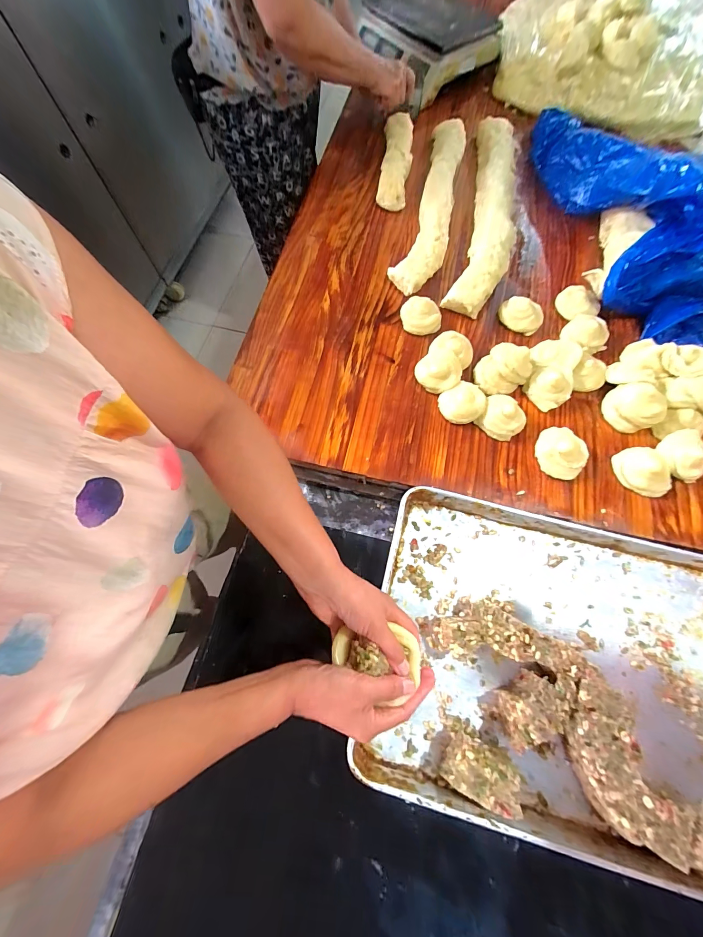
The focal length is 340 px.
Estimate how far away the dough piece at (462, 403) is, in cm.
61.0
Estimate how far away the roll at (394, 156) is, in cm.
83.2
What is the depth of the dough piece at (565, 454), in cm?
57.8
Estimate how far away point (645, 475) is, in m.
0.549
